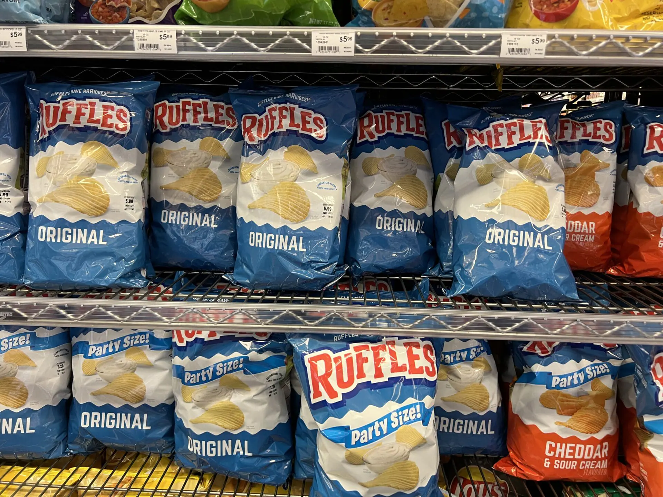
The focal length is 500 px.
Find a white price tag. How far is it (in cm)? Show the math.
Location: (523, 45)
Opposite edges: (502, 45), (545, 46)
Size in pixels = √((545 − 502)² + (46 − 45)²) = 43 px
True size ≈ 6.3 cm
Depth = focal length × true size / size in pixels = 500 × 6.3 / 43 = 73.3 cm
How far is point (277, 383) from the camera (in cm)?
94.7
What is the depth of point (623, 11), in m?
0.791
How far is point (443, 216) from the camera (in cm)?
98.2
